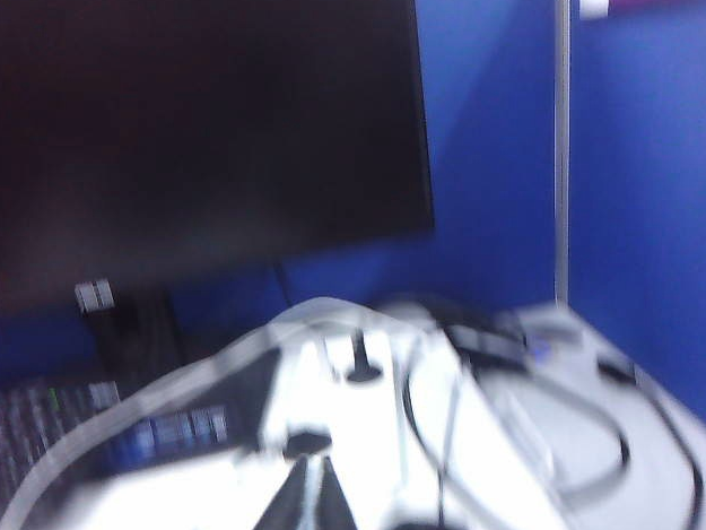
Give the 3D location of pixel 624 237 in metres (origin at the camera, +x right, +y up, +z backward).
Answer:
(0.285, 0.029, -0.539)

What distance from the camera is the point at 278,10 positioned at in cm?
39.5

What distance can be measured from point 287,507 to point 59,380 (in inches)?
20.39

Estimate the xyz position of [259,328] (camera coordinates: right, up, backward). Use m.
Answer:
(-0.114, -0.077, -0.626)

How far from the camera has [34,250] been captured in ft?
1.417

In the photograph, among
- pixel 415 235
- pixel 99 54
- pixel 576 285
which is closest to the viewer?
pixel 99 54

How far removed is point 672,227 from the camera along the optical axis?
46.9cm

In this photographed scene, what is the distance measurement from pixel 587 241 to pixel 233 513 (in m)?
0.476

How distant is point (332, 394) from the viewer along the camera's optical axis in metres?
0.457

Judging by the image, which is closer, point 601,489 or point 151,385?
point 601,489

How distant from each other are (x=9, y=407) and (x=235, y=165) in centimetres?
30.8

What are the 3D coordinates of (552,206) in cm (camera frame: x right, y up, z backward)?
(24.5, 7.2, -62.7)

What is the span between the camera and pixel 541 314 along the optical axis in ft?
2.213

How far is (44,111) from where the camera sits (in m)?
0.394

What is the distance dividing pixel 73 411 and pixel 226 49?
0.336 meters

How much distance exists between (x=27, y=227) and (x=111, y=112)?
0.119 m

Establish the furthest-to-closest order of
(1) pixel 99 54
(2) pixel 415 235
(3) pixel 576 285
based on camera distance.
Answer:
(3) pixel 576 285 > (2) pixel 415 235 > (1) pixel 99 54

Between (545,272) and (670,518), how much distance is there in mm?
334

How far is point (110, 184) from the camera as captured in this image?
1.382 feet

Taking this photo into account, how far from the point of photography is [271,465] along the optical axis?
1.377 ft

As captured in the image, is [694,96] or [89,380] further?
[89,380]

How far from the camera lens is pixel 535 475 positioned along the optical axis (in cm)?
38.1

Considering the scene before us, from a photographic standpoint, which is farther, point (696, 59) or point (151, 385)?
point (151, 385)
